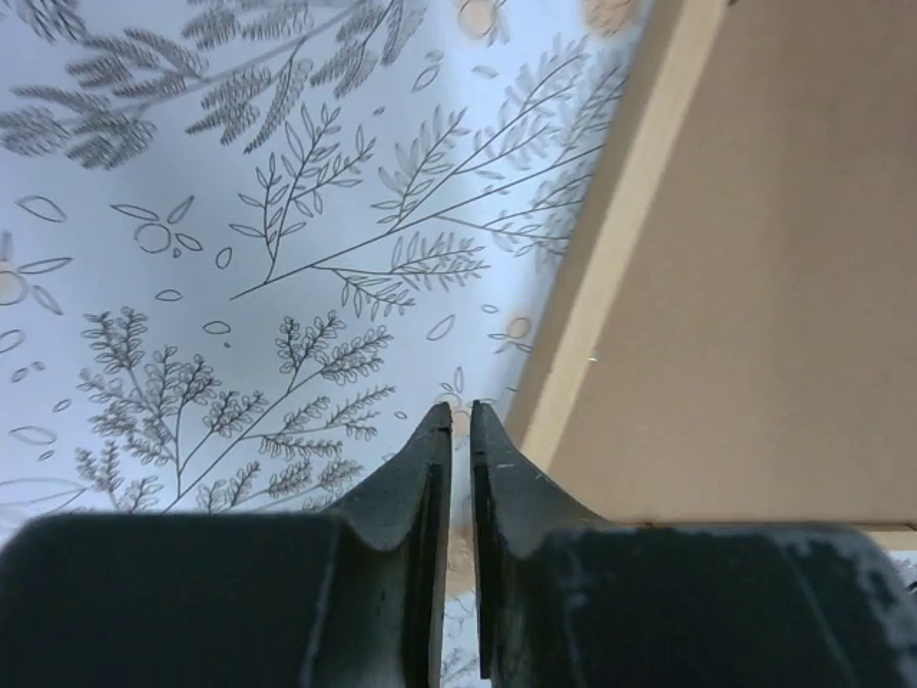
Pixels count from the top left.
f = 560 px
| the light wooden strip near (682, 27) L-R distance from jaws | right by 6.9 centimetres |
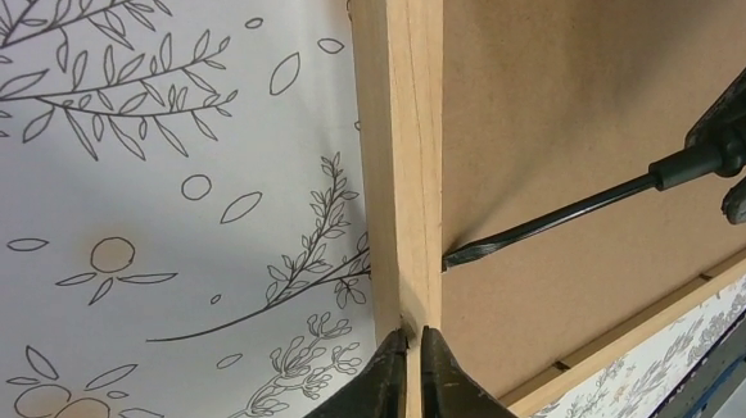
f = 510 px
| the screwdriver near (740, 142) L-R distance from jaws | right by 9.1 centimetres |
